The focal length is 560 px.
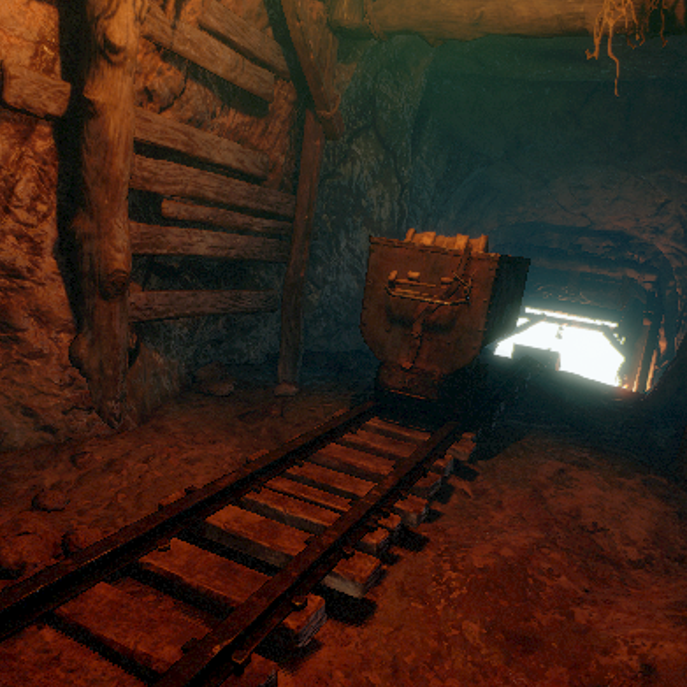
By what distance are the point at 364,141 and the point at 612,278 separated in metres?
9.76

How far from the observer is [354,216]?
8.57 m

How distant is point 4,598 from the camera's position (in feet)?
6.30

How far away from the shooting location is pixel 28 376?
12.7ft

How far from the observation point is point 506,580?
2.83 meters

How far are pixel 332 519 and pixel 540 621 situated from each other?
1.13 meters

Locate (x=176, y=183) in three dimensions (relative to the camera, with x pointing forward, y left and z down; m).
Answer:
(4.79, 1.35, -1.27)

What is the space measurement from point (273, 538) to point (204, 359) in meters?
4.25

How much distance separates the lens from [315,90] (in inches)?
226

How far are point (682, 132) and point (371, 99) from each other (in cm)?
503

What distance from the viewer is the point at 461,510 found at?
3837mm

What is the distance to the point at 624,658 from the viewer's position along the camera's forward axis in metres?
2.26

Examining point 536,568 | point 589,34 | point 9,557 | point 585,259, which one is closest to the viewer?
point 9,557

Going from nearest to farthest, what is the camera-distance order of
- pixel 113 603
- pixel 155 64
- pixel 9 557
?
1. pixel 113 603
2. pixel 9 557
3. pixel 155 64

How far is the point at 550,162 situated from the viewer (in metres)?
10.9

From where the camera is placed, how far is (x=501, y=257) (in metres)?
4.07

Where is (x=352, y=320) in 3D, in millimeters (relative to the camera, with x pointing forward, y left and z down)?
(8969, -153, -319)

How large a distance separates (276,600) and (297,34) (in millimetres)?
4918

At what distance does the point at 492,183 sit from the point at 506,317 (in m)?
8.32

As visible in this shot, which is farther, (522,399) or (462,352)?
(522,399)

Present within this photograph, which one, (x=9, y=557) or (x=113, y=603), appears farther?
(x=9, y=557)

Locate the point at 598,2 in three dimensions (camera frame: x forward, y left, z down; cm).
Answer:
(489, -213, -281)
